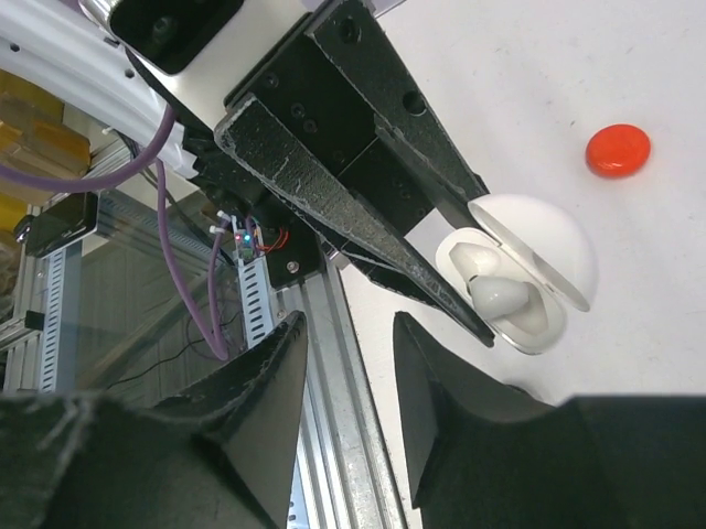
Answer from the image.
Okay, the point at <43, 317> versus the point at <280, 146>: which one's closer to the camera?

the point at <280, 146>

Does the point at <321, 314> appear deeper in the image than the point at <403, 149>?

yes

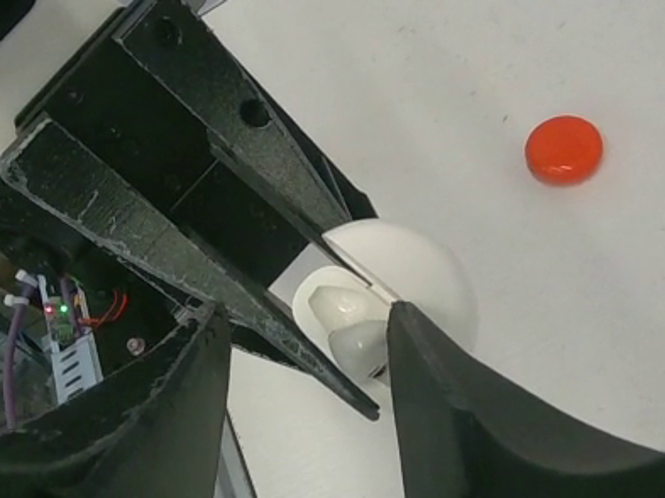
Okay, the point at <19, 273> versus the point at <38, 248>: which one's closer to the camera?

the point at <38, 248>

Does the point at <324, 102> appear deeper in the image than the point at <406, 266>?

yes

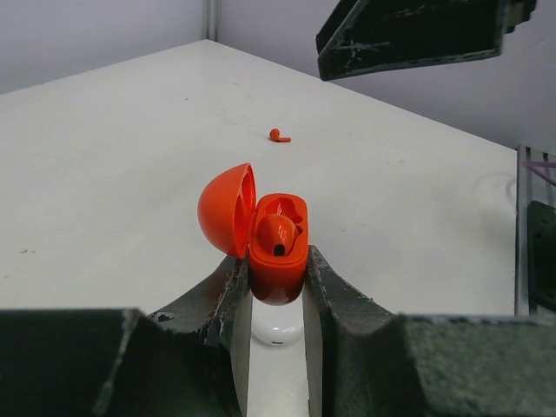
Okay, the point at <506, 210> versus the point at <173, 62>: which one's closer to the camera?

the point at <506, 210>

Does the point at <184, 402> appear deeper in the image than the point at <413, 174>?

no

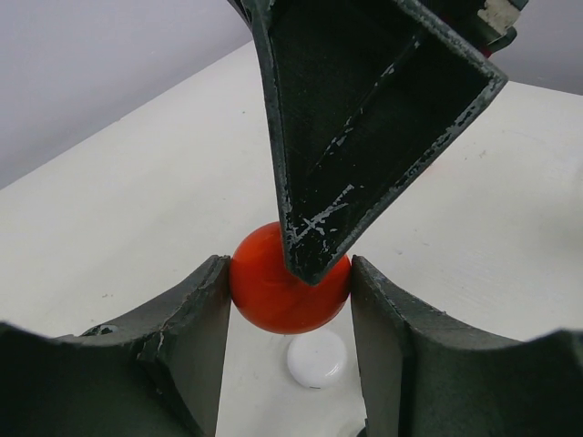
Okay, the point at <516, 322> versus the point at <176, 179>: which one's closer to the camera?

the point at <516, 322>

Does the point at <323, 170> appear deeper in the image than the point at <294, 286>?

no

